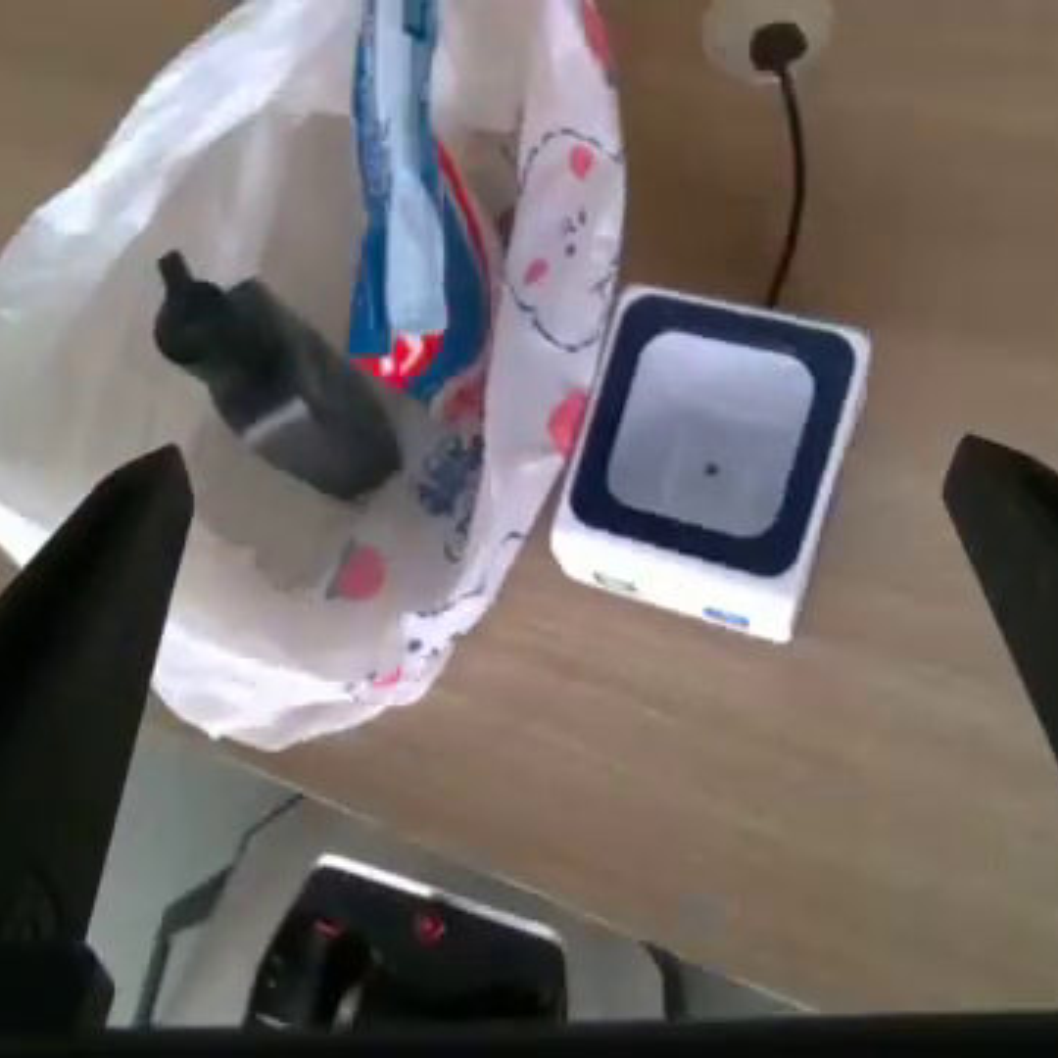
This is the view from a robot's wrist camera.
What does the bottle measure across? Round it. Tell me briefly.
Close to 2 in.

I need to know which of the bag and the bottle is farther from the camera. Tell me briefly.
I'd go with the bag.

